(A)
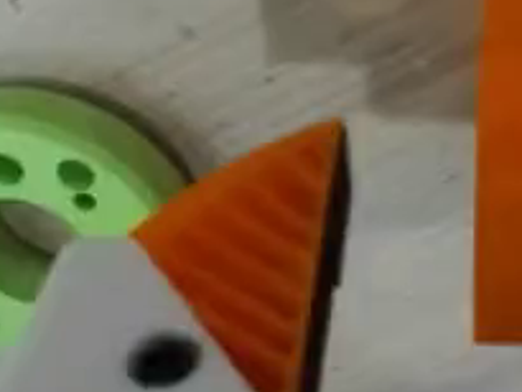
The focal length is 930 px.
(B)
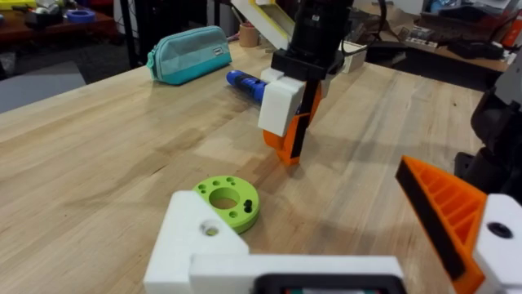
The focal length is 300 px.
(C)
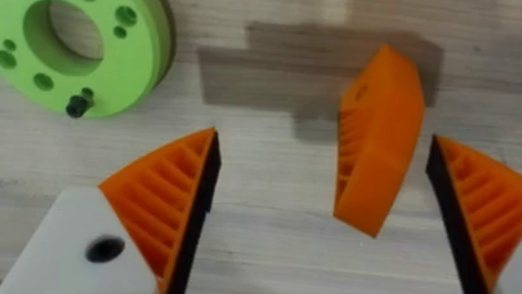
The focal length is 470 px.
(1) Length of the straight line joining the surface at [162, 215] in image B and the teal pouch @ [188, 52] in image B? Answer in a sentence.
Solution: Taking depth into account, the surface at [162, 215] in image B and the teal pouch @ [188, 52] in image B are 40.7 centimetres apart.
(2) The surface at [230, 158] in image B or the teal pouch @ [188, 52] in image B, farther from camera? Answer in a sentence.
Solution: Out of the surface at [230, 158] in image B and the teal pouch @ [188, 52] in image B, the one further from the camera is the teal pouch @ [188, 52] in image B.
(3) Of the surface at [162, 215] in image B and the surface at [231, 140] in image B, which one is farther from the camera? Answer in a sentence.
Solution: Measured from the camera, the farther of the surface at [231, 140] in image B and the surface at [162, 215] in image B is the surface at [231, 140] in image B.
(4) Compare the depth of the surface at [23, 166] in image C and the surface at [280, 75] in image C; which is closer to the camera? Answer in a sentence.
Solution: Comparing the surface at [23, 166] in image C with the surface at [280, 75] in image C, the nearer to the camera is the surface at [280, 75] in image C.
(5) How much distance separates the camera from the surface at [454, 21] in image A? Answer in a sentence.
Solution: The surface at [454, 21] in image A appears at a camera distance of 23.5 centimetres.
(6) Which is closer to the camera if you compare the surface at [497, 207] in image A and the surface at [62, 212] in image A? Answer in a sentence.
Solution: From the camera's viewpoint, the closer of the surface at [497, 207] in image A and the surface at [62, 212] in image A is the surface at [497, 207] in image A.
